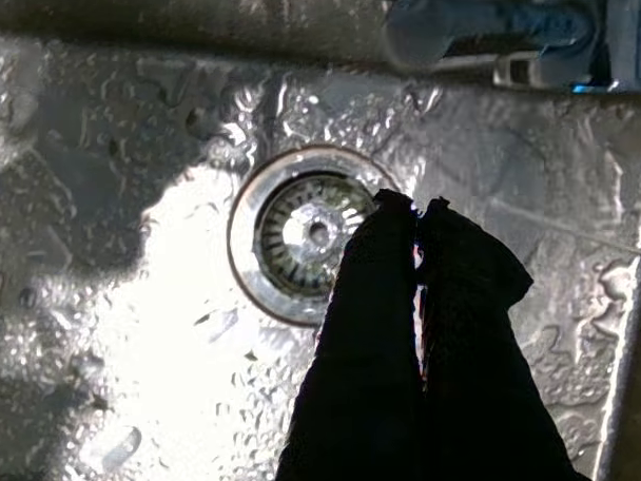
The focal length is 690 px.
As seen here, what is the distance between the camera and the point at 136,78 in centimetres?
40.6

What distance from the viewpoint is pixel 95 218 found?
417 mm

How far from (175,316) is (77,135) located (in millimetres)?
124

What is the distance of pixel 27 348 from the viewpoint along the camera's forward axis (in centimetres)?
42.2

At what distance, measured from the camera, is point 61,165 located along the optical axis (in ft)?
1.34

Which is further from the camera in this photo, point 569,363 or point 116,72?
point 569,363

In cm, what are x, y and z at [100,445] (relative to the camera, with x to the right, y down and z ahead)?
(-14.2, 13.4, 44.1)

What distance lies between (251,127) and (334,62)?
6.4 centimetres

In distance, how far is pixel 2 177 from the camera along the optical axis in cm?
40.2

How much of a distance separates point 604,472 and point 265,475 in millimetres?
264

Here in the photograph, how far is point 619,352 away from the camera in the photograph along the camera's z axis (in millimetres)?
498

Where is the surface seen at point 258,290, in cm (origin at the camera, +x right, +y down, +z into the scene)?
(-3.9, 3.3, 44.6)

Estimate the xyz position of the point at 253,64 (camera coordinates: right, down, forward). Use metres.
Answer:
(-0.039, -0.104, 0.418)

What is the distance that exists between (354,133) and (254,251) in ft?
0.33

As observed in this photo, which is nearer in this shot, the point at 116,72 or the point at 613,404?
the point at 116,72

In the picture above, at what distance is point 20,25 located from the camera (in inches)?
14.79

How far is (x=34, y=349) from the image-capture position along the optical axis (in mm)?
423

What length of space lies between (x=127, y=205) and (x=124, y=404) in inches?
5.07

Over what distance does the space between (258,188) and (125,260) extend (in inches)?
3.66

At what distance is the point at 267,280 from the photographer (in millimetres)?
446
